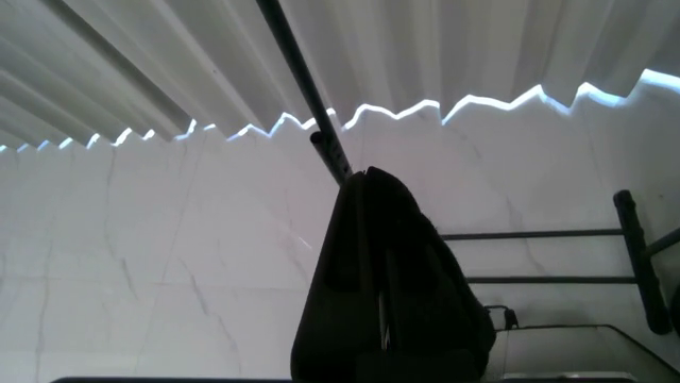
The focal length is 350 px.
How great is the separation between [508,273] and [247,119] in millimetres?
1173

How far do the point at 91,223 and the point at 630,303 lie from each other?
2.072m

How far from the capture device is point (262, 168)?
1.469 meters

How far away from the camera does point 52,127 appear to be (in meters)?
1.715

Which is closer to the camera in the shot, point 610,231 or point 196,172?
point 610,231

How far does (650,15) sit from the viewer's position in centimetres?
91.4

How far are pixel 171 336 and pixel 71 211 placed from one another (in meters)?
0.908

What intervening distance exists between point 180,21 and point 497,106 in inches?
45.13

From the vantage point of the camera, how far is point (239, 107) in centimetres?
142.7

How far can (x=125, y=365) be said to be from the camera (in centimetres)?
125.1

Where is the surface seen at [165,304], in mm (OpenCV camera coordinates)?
(-669, 429, 1326)

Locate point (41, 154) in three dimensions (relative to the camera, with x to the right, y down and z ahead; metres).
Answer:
(-1.634, -0.216, 1.879)

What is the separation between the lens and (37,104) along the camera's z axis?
1.563 m

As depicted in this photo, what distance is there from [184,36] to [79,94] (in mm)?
708

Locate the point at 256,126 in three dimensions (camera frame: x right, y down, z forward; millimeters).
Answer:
(-353, -293, 1494)

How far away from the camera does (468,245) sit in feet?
3.703

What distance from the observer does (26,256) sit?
5.313 ft

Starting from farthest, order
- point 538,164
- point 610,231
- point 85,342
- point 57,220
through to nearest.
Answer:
point 57,220 → point 85,342 → point 538,164 → point 610,231

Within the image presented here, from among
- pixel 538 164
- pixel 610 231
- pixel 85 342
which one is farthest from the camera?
pixel 85 342

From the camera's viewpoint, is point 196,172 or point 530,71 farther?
point 196,172

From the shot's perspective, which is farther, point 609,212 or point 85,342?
point 85,342

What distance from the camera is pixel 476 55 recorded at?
3.702ft

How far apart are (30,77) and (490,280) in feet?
6.323
